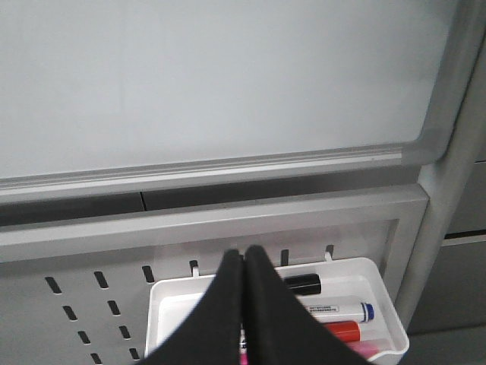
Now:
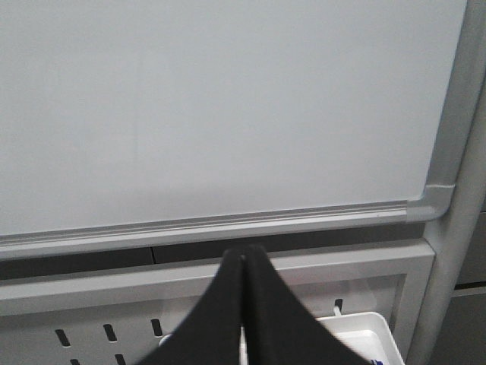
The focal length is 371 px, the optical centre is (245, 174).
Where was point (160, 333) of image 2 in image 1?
[152, 279]
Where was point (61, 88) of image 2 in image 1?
[31, 15]
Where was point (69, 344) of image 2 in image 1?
[60, 291]
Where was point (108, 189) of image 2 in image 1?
[90, 130]
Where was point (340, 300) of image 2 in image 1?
[331, 246]
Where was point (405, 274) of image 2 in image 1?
[397, 220]
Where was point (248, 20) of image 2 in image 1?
out of view
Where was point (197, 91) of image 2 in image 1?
[183, 19]
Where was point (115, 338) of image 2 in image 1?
[107, 285]
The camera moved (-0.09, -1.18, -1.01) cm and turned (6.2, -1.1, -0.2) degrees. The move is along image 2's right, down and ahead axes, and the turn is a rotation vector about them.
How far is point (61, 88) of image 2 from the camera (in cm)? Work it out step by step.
Same point in image 1: (31, 15)
Lens distortion: small
With the camera's turn undone = (31, 15) rotated by (-6.2, 1.1, 0.2) degrees = (49, 61)
Parallax in y = 61 - 88 = -27 px
Pixels from centre = 61 - 174 = -113 px
Depth = (focal length × move down - pixels from centre × move ahead) / parallax = (371 × (-1.18) - (-113) × (-1.01)) / (-27) = (-437.78 - 114.13) / (-27) = -551.91 / (-27) = 20.4 cm
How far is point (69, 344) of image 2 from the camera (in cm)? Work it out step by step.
Same point in image 1: (60, 291)
Lens distortion: small
With the camera's turn undone = (60, 291) rotated by (-6.2, 1.1, 0.2) degrees = (61, 335)
Parallax in y = 335 - 344 = -9 px, too small to triangulate
Depth by eye ≈ 32.4 cm
